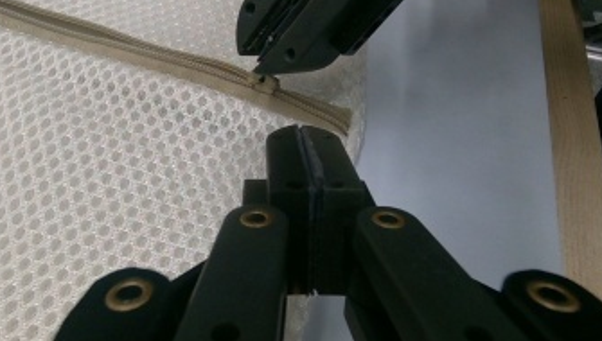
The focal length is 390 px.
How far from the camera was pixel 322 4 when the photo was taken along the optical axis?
0.298ft

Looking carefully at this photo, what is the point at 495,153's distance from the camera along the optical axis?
0.130 meters

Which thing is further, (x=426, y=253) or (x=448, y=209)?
(x=448, y=209)

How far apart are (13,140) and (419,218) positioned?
4.69 inches

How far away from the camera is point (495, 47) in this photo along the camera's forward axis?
0.503 ft

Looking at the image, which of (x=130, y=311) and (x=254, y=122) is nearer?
(x=130, y=311)

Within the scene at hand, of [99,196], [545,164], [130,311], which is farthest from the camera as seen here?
[545,164]

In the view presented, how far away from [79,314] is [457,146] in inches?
4.56

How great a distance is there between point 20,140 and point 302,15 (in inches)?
3.41

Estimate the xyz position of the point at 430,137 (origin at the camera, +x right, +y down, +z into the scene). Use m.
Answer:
(0.042, -0.011, 0.130)

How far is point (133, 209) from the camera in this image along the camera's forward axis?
9.9 centimetres

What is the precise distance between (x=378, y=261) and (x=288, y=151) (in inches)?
1.45

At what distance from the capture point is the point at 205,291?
5.4 cm

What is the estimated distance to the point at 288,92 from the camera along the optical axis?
12.1cm

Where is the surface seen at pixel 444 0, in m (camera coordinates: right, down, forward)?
(0.058, -0.069, 0.162)

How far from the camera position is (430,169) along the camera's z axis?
0.124 meters

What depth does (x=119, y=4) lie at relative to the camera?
13.3cm

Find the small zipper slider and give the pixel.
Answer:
[266,83]
